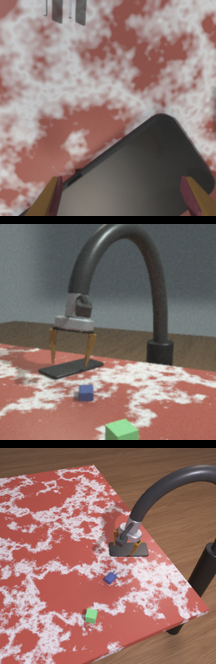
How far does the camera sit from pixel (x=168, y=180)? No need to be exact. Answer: Its depth is about 16 cm.
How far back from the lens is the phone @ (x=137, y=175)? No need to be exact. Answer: Roughly 16 cm from the viewpoint.
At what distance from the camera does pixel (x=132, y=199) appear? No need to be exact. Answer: That's 16 cm.
